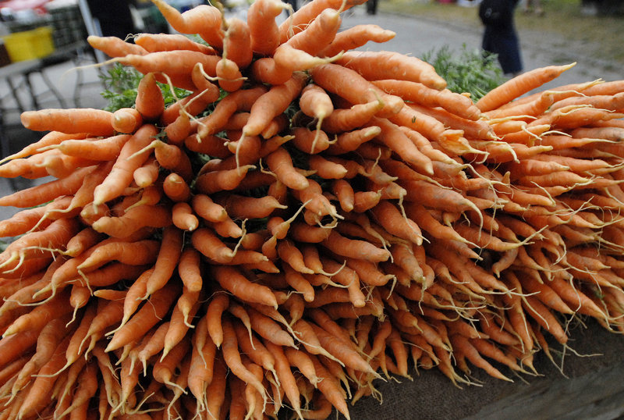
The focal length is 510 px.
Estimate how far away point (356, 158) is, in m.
0.531
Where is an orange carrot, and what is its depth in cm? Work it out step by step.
Pixel: (519, 86)
Edges: (476, 105), (575, 62)
Apparent span = sqrt((575 - 476)**2 + (105 - 62)**2) = 108 px
Real span ~ 13.0 cm
Distance = focal length * real span / apparent span = 510 * 13.0 / 108 = 61.4 cm
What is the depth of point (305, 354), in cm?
52.8
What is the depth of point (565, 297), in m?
0.601
